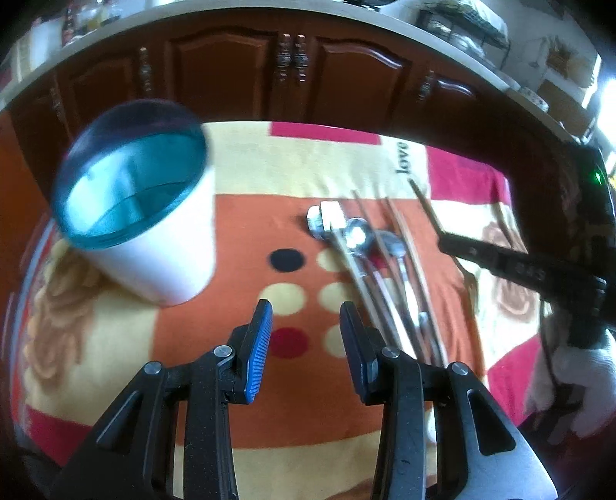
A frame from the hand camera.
Tell me the distance from the camera to pixel (x=291, y=189). Use cm. Use a full sentence. The depth of pixel (x=291, y=189) is 28.6 cm.
Tell me the distance from the viewpoint to pixel (x=310, y=421). Use cm. Use a full sentence. The image puts pixel (x=310, y=421) at a depth of 15.2 cm.
What's the depth of pixel (x=425, y=103) in this frame, in cm? Use a full sentence. The z-distance from the camera to pixel (x=425, y=103) is 60.1 cm.
What distance is there between pixel (x=265, y=70) and pixel (x=291, y=189), in cm? Use a full sentence. The vector from pixel (x=265, y=70) to pixel (x=291, y=189) has a length of 47.4 cm.
i need the depth for pixel (x=365, y=439)
Use cm. Use a full sentence. The camera is separated from pixel (x=365, y=439) by 14.5 cm.
How far is pixel (x=427, y=142) from pixel (x=365, y=439), in cm? Use a full sentence. The actual distance between pixel (x=427, y=142) and pixel (x=365, y=439) is close to 91.2 cm.
For this image, determine the depth of pixel (x=265, y=70). Use cm. Use a full sentence. The camera is separated from pixel (x=265, y=70) by 50.0 cm.
